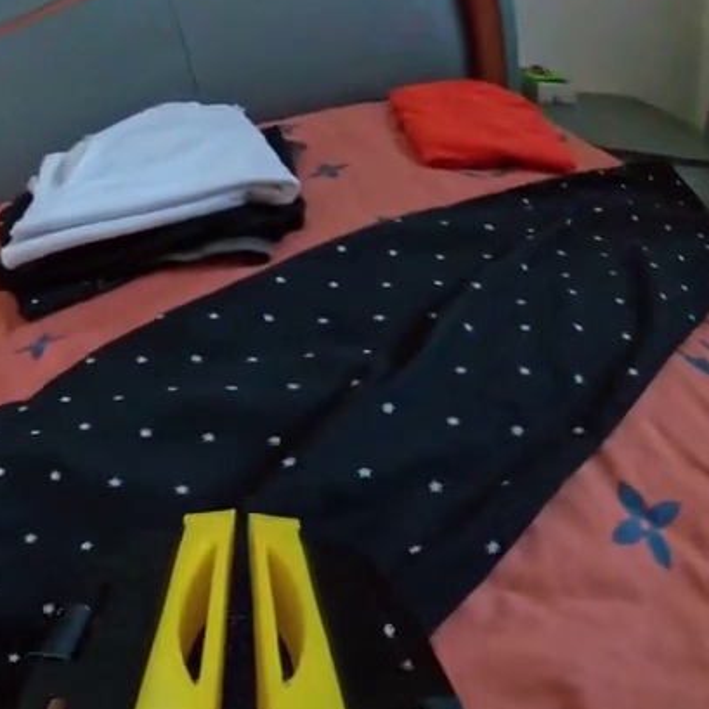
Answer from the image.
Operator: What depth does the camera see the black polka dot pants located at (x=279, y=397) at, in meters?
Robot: Its depth is about 0.271m.
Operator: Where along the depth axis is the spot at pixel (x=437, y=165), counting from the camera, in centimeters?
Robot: Somewhere near 53.6cm.
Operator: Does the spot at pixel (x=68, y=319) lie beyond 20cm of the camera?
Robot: yes
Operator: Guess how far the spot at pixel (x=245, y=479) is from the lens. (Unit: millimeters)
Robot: Estimated at 234mm.
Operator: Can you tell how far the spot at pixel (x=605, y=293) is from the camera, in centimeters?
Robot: The depth is 33.9cm.
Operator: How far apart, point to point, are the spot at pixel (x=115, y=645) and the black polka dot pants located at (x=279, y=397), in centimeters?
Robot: The distance is about 20.8cm.
